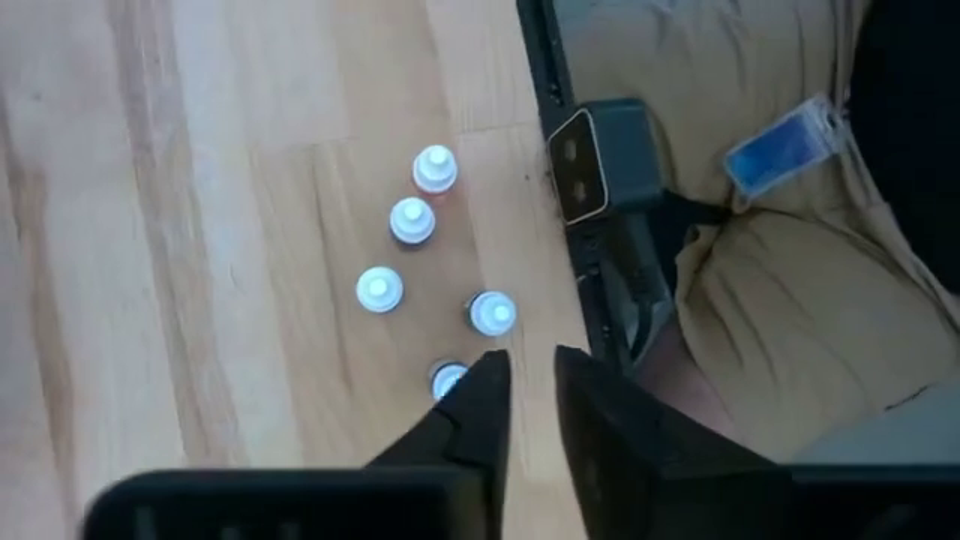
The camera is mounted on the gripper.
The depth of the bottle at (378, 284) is 18 cm.
